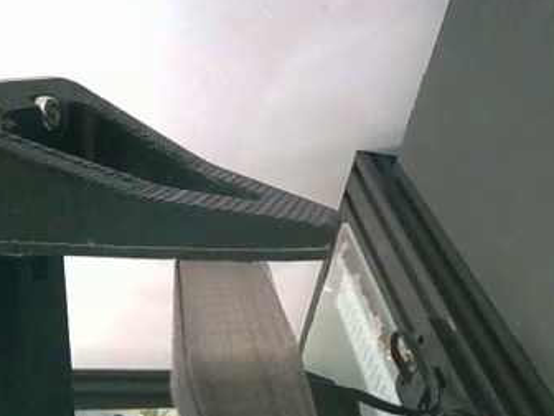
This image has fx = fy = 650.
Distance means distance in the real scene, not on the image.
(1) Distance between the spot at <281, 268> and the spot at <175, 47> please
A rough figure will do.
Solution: 25 centimeters
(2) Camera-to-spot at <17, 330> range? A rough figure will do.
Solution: 15 centimeters
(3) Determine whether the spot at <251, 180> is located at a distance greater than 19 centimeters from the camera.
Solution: No
